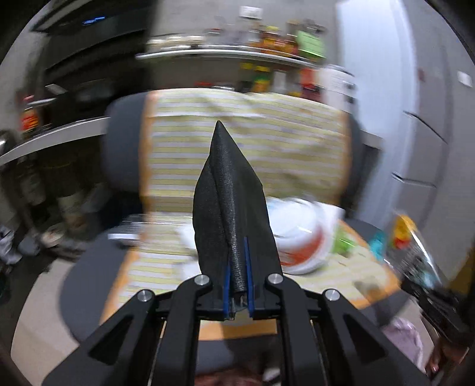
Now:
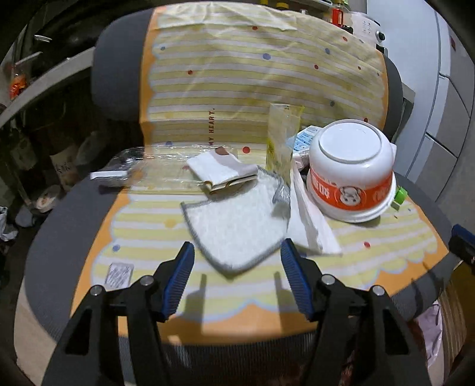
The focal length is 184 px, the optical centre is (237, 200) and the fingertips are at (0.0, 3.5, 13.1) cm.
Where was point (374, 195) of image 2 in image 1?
[301, 256]
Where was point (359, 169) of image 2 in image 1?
[285, 241]
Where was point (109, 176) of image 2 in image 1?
[122, 238]
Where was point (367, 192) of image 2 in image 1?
[294, 254]
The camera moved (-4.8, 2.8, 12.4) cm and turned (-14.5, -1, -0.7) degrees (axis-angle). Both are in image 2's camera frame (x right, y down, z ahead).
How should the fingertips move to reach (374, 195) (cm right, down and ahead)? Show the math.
Match in image 1: (301, 256)
Lens distortion: too large to triangulate
Depth: about 17.2 cm
Right of the camera: about 16.2 cm
Down from the camera: about -0.5 cm
Offset = (right, down, depth) - fingertips = (16.2, -0.5, 17.2) - (0.0, 3.5, 13.1) = (16.2, -4.0, 4.1) cm
Between the fingers? no
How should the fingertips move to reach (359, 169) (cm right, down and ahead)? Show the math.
Match in image 1: (285, 241)
Lens distortion: too large to triangulate
Depth: about 16.2 cm
Right of the camera: about 13.0 cm
Down from the camera: about -3.3 cm
Offset = (right, down, depth) - fingertips = (13.0, -3.3, 16.2) - (0.0, 3.5, 13.1) = (13.0, -6.8, 3.1) cm
Between the fingers? no
